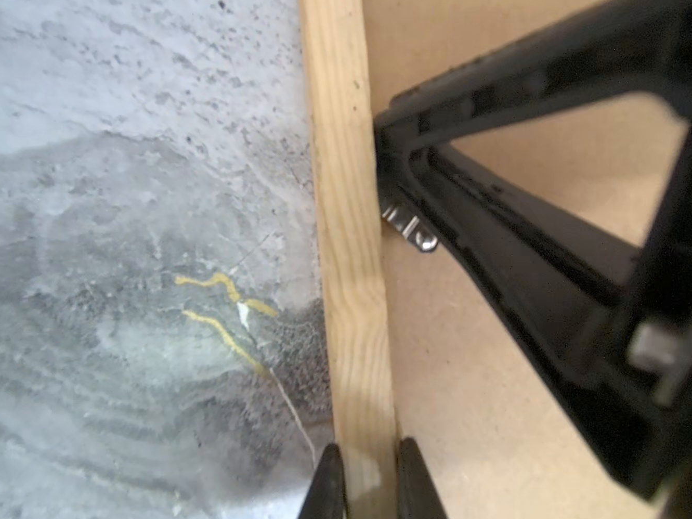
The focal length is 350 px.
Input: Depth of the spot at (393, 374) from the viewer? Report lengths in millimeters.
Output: 107
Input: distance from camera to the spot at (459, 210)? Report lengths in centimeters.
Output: 7.4
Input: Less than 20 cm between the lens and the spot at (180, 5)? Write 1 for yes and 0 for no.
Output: 1
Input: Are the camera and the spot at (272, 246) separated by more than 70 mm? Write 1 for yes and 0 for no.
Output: 1
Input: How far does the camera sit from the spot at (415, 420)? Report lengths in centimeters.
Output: 10.9
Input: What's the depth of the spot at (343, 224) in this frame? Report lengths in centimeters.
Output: 8.4
